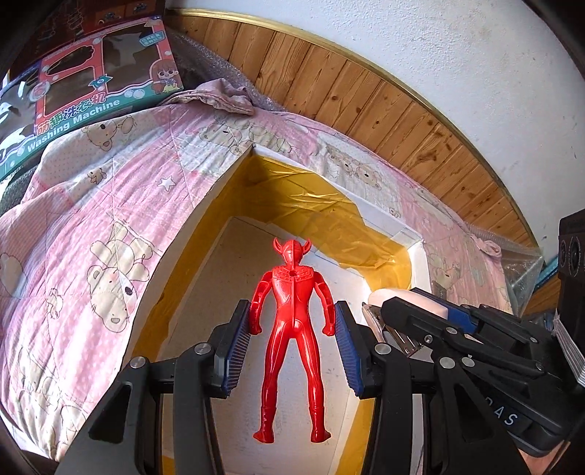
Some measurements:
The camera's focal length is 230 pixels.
- How far back from the lens is the point at (243, 259)? A rough figure will do. Use a full sentence.
- The picture puts the point at (243, 259) at a depth of 27 centimetres.
- How far is the point at (366, 205) from where the picture was taken? A rough figure will do. Use a full sentence.
- Along the camera's viewing axis, the point at (366, 205) is 23 centimetres out.
- What's the as-the-crow-flies distance from the point at (379, 103) to the point at (316, 422)? A rough figure will do. Use a full sentence.
- The distance of the point at (379, 103) from the point at (316, 422) is about 60 centimetres.
- What is the distance between the camera and the point at (281, 144)? A rough figure will do. Use a full sentence.
- The camera is separated from the point at (281, 144) by 43 centimetres.
- depth from camera for the point at (379, 103)
A rough figure will do. Use a full sentence.
- From the lens, the point at (379, 103) is about 44 centimetres away.
- Tell me if the point at (227, 105) is farther away than the point at (162, 332). Write 1 for yes and 0 for no.
- 1
- How much distance lies between the point at (243, 259) and the point at (281, 144), point to point? A rough figure will do. Use a full sentence.
- Measured point to point, the point at (243, 259) and the point at (281, 144) are 28 centimetres apart.
